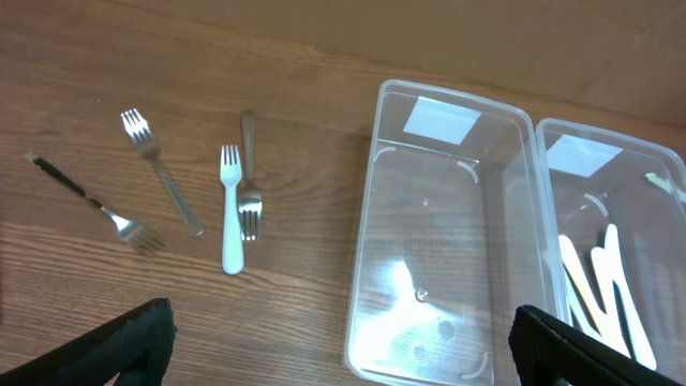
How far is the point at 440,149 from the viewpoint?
486 millimetres

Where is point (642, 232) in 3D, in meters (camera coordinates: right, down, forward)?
(0.399, 0.051, 0.460)

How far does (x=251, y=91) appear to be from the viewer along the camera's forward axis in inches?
19.45

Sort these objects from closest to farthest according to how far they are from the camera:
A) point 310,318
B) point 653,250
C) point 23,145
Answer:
point 310,318, point 23,145, point 653,250

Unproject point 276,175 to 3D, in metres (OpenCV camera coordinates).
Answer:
(-0.085, -0.023, 0.434)

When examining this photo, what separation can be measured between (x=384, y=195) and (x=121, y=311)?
0.308 m

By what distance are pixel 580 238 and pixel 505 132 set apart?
7.09 inches

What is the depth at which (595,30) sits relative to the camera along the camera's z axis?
1.580 feet

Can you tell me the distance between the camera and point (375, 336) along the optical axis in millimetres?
358

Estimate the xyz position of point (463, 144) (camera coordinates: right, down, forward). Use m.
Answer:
(0.162, -0.068, 0.471)

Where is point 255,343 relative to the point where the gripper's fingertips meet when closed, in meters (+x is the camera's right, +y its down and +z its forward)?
(-0.085, 0.112, 0.243)

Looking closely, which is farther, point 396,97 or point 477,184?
point 477,184

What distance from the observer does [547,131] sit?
41.8 centimetres

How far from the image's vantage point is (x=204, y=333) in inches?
13.16

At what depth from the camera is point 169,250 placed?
0.368 meters

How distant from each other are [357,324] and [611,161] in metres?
0.391

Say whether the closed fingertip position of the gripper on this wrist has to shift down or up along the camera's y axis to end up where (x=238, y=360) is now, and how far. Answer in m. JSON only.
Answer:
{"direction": "down", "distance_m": 0.124}

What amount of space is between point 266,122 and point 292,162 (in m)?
0.072

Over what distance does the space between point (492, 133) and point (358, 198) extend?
19.2 cm

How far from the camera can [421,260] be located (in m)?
0.409

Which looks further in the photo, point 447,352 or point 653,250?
point 653,250

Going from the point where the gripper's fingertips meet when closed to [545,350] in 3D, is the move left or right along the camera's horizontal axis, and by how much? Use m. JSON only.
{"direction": "right", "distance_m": 0.047}

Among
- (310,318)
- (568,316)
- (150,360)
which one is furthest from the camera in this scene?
(310,318)

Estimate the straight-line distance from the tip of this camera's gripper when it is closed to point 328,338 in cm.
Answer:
27.9

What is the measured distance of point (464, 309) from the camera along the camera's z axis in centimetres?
38.7

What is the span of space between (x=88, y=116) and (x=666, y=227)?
72.3 centimetres
